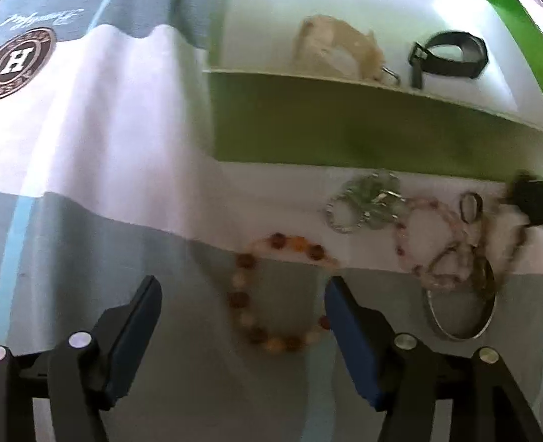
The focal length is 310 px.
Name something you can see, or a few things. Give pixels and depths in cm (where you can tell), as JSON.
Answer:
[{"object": "pink bead bracelet", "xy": [433, 242]}, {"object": "silver bangle", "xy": [461, 313]}, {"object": "silver-green bracelet", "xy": [367, 201]}, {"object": "cream bracelet", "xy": [336, 44]}, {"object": "green box", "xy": [341, 133], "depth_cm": 13.1}, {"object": "black strap", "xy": [448, 56]}]

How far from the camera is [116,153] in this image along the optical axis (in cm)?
15.1

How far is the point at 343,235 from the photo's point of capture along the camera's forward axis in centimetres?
15.7

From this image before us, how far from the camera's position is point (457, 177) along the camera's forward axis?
0.175 m

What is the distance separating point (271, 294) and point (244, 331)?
2.2 cm

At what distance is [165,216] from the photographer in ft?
0.478

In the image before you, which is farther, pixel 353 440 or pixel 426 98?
pixel 353 440

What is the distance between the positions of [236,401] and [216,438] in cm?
2.4

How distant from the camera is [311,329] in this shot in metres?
0.143

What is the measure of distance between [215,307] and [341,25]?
18.5 centimetres

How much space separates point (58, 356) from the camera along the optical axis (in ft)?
0.196

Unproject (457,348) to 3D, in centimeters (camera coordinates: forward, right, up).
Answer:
(14.8, 11.3, -7.7)

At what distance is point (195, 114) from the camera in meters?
0.161

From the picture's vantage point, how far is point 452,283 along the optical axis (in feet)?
0.519

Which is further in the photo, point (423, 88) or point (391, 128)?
point (423, 88)

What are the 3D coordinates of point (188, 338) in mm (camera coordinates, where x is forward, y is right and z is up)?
(134, -38, -56)

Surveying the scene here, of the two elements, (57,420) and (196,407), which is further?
(196,407)

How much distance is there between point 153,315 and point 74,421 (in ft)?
0.183
